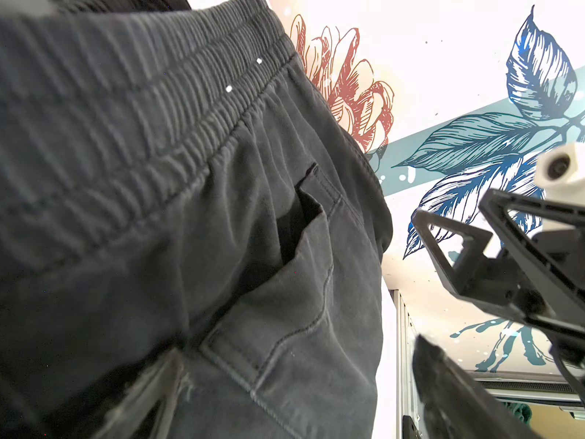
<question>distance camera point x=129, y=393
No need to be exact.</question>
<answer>0.07 metres</answer>
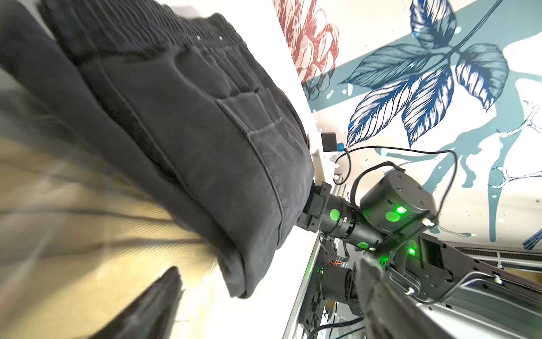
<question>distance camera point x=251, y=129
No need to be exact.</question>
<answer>0.17 metres</answer>
